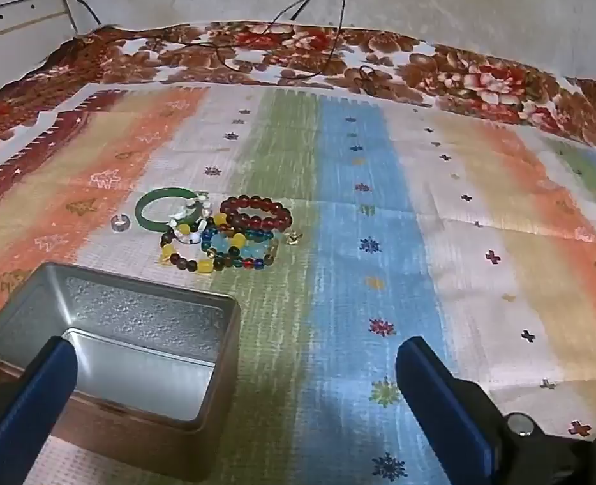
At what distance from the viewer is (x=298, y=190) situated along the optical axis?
475mm

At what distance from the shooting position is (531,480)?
5.4cm

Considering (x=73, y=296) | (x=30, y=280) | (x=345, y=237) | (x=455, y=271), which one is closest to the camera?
(x=30, y=280)

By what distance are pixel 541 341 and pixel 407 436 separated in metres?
0.172

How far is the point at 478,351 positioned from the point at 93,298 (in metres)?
0.302

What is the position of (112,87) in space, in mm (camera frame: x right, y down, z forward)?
(-415, -356, 774)

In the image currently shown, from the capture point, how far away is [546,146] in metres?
0.712

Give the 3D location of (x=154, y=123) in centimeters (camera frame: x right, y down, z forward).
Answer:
(-23.8, -20.2, 60.7)

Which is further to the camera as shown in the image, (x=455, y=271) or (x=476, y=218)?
(x=476, y=218)

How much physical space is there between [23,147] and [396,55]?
92.9 cm

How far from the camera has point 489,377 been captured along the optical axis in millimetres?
270

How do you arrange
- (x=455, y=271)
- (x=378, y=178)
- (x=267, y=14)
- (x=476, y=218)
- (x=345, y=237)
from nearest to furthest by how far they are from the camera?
(x=455, y=271), (x=345, y=237), (x=476, y=218), (x=378, y=178), (x=267, y=14)

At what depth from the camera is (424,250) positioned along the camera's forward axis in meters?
0.399

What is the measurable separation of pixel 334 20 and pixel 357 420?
3.716 feet

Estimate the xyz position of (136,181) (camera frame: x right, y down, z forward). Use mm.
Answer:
(-201, -78, 460)

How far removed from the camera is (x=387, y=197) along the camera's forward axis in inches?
18.71

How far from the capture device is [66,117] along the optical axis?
2.035 feet

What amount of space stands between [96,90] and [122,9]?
57.1 cm

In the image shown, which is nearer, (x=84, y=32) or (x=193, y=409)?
(x=193, y=409)

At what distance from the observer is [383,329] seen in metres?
0.307

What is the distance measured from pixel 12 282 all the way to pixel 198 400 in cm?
21.3

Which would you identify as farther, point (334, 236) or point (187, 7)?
point (187, 7)

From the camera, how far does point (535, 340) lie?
30.3cm
